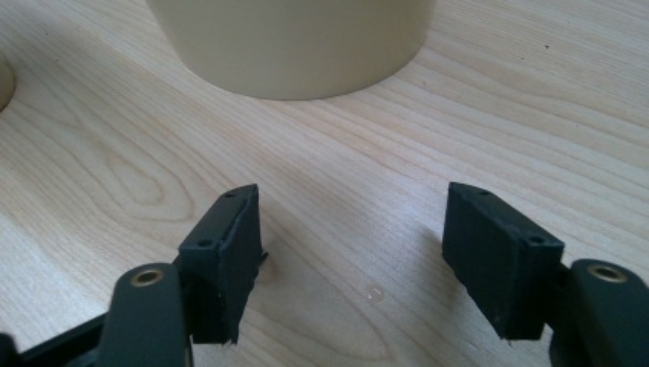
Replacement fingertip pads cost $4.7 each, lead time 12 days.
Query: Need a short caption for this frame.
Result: An open black gripper over a light wood-grain surface, with a beige round-based object ahead.
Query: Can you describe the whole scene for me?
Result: Two dark gripper fingers come in from the lower left and lower right, with nothing held between them. Beyond them, a smooth beige object with a curved base stands on a light wood-grain surface and is cut off by the top of the frame. A bit of another beige item shows at the left edge.
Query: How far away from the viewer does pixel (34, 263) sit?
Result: The depth is 0.106 m.
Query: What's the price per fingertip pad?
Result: Each fingertip pad costs $4.7.
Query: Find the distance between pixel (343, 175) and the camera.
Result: Roughly 0.123 m from the viewpoint.
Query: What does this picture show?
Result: It shows two black gripper fingers spread apart above a pale wood-grain surface, with the lower part of a beige rounded object at the top.
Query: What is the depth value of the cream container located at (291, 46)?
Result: Approximately 0.118 m.
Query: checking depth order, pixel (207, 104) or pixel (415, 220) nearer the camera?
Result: Pixel (415, 220) is nearer.
